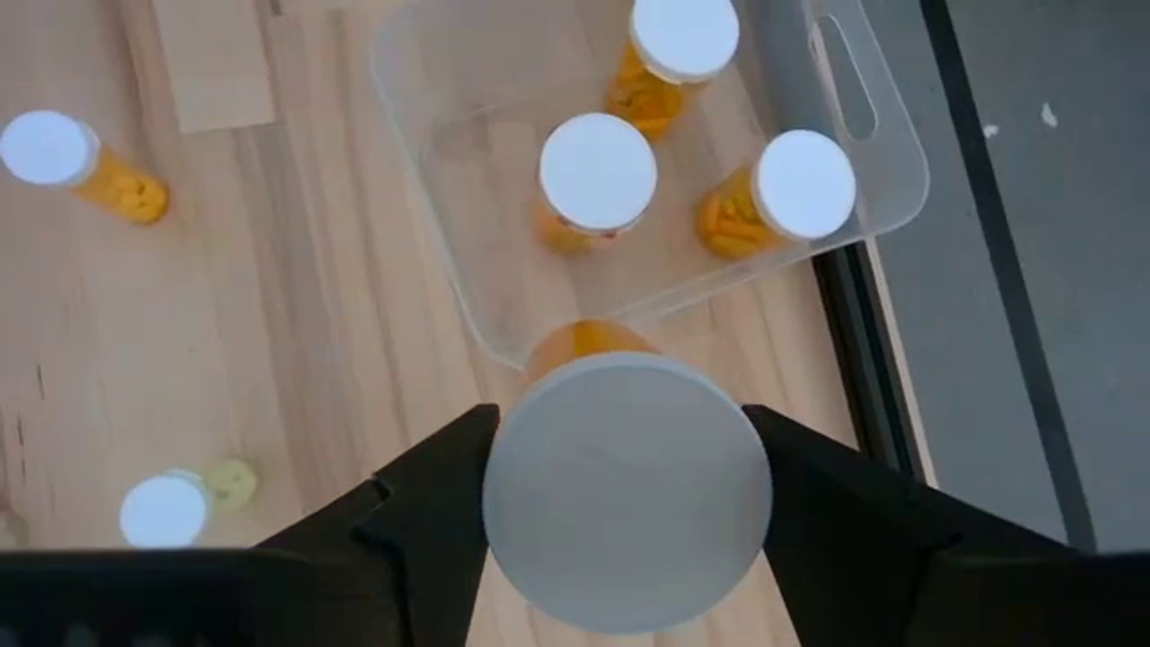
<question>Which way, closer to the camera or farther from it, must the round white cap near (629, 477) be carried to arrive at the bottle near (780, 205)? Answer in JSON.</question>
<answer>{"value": "farther"}</answer>
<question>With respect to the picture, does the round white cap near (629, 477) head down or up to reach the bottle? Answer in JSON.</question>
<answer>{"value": "up"}</answer>
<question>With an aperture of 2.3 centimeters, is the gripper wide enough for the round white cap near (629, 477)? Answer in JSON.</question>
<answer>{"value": false}</answer>
